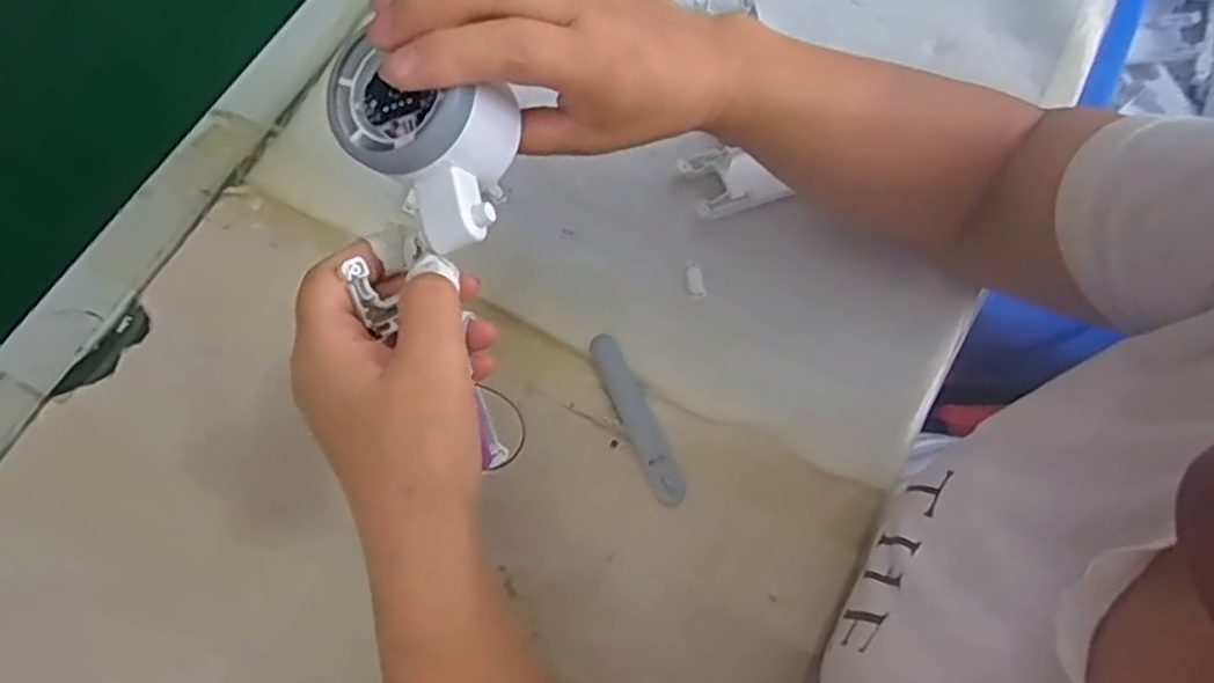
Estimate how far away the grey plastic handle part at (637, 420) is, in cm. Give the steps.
Edges: (597, 335), (677, 506)
Real size: about 10.0 cm
Size in pixels = sqrt((677 - 597)^2 + (506 - 335)^2) = 189 px
Focal length: about 750 px
Distance from the camera = focal length * real size / size in pixels = 750 * 10.0 / 189 = 39.7 cm
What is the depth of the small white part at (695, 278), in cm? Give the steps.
Edges: (691, 262), (698, 299)
Real size: about 2.1 cm
Size in pixels = sqrt((698 - 691)^2 + (299 - 262)^2) = 38 px
Distance from the camera = focal length * real size / size in pixels = 750 * 2.1 / 38 = 41.4 cm
